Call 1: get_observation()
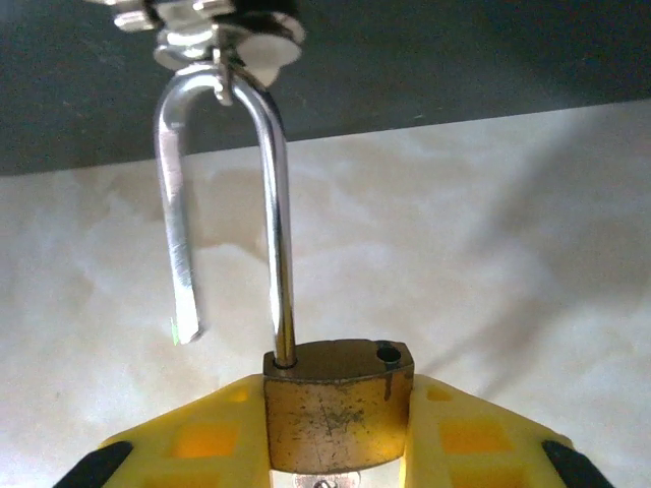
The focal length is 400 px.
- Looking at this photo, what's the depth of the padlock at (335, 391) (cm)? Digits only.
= 7.7
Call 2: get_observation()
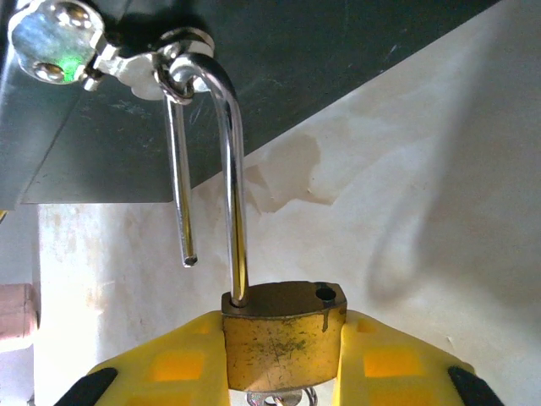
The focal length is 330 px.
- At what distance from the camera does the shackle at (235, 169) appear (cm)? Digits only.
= 7.3
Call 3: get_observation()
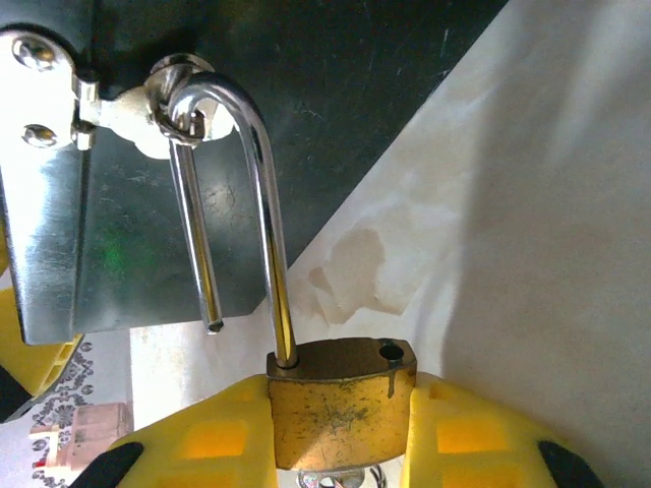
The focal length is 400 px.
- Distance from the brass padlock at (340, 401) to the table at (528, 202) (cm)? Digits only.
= 5.4
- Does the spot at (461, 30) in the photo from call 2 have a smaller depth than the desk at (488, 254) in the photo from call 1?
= Yes.
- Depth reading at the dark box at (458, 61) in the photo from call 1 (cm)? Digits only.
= 8.2
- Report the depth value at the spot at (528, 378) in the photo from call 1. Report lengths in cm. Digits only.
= 10.4
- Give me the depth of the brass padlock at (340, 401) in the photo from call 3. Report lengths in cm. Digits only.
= 8.0
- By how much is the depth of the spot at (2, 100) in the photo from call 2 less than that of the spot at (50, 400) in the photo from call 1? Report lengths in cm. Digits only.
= 5.7
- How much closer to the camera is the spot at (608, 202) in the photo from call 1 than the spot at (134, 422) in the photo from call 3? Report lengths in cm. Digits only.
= 38.2
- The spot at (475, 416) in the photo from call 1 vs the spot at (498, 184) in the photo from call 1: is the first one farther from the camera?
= No.
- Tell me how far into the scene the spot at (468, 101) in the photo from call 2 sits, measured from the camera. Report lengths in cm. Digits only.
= 8.2
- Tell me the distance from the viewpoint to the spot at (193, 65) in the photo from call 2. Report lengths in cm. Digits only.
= 6.4
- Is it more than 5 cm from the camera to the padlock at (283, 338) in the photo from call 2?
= Yes.
